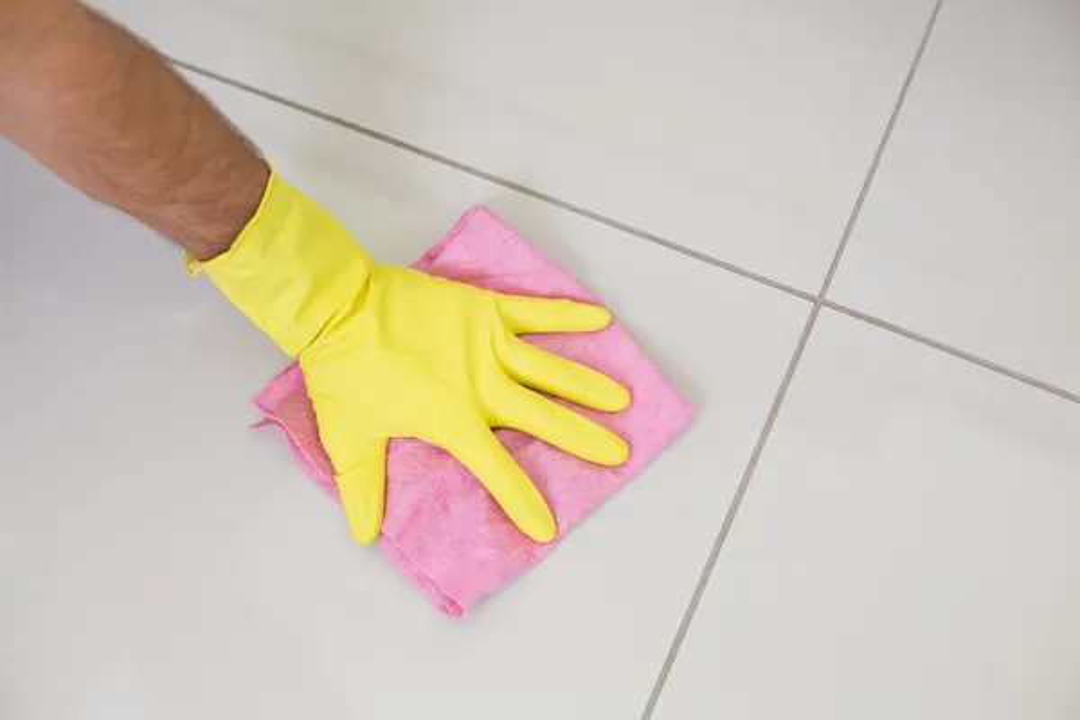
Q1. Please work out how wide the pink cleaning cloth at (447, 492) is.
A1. ~19.9 cm

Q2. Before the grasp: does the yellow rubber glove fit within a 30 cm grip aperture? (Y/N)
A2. Y

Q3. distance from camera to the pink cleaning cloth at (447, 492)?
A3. ~100.2 cm

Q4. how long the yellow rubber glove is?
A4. ~27.7 cm

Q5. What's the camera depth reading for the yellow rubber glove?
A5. ~99.2 cm

